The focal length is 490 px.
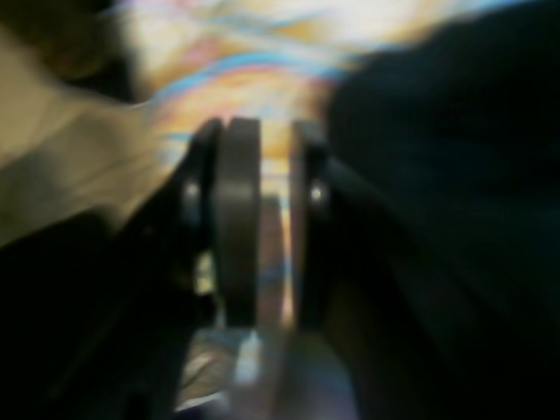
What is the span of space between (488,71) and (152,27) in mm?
122

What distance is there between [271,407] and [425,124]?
0.331ft

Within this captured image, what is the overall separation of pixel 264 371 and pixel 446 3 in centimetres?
13.1

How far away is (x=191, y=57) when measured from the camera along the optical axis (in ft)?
0.583

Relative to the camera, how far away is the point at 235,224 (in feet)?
0.306

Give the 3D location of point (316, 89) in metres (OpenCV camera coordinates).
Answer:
(0.012, -0.041, 0.166)

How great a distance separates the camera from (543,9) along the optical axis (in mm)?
152

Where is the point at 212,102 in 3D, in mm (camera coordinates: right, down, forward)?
(-24, -38, 173)

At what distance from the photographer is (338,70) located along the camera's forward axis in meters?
0.165

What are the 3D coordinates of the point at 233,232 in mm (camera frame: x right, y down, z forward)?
(-9, 4, 94)

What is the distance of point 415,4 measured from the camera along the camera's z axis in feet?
0.526

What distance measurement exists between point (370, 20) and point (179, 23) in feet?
0.233

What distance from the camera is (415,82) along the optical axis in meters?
0.161

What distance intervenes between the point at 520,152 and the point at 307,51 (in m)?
0.076

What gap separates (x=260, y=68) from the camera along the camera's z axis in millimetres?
171

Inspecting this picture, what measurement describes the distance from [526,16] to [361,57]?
0.171ft

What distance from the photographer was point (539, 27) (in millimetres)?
152

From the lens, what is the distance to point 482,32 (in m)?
0.156
